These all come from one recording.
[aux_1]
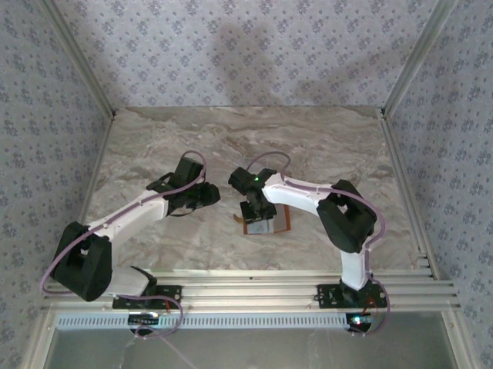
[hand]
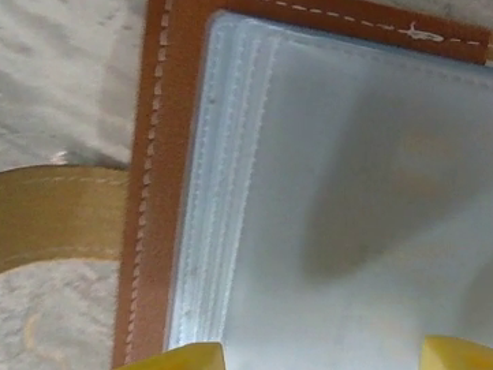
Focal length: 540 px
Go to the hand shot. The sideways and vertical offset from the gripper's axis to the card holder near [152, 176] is 33 mm to the left and 26 mm up.
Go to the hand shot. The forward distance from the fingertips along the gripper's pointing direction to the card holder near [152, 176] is 22 mm.
